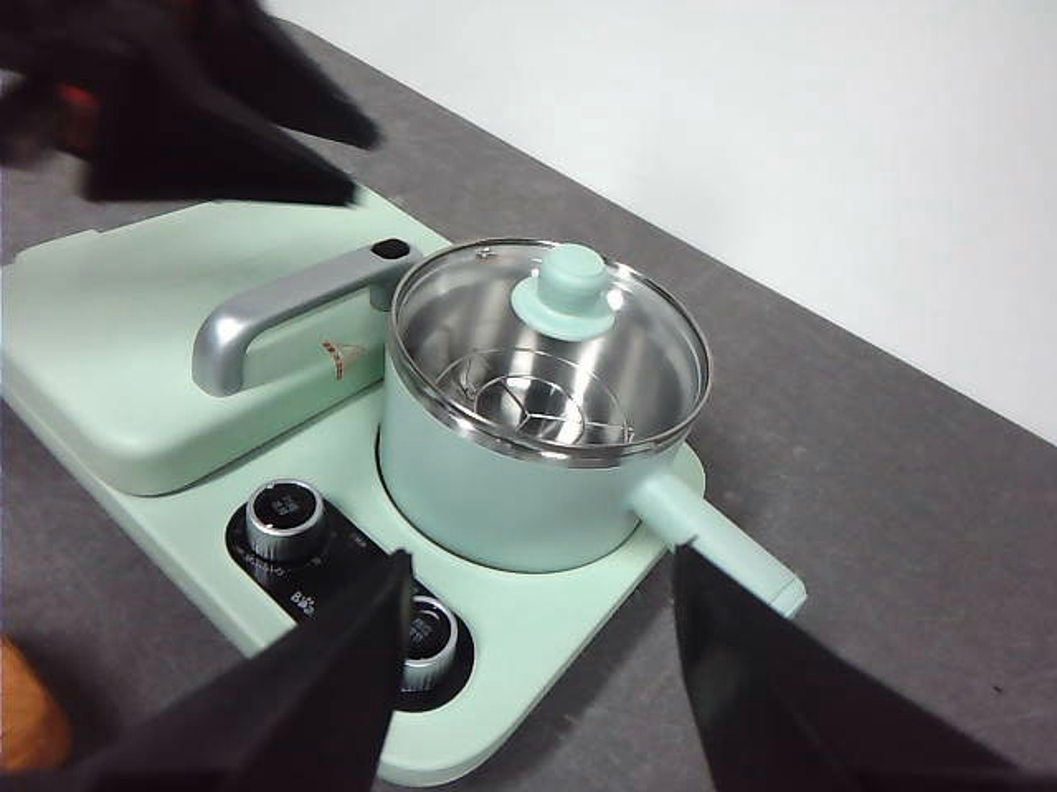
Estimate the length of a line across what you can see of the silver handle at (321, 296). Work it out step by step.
True span ≈ 13.3 cm
Opposite edges: (192, 367), (413, 247)
Span in the image = √((413 - 192)² + (367 - 247)²) = 251 px
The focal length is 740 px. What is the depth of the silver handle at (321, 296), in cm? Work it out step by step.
Depth = focal length · true span / span in the image = 740 · 13.3 / 251 = 39.2 cm
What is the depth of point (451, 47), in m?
0.839
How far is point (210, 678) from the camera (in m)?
0.348
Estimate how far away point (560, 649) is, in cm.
33.7
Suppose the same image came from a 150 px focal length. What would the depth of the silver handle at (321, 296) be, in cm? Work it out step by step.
Depth = focal length · true span / span in the image = 150 · 13.3 / 251 = 7.9 cm
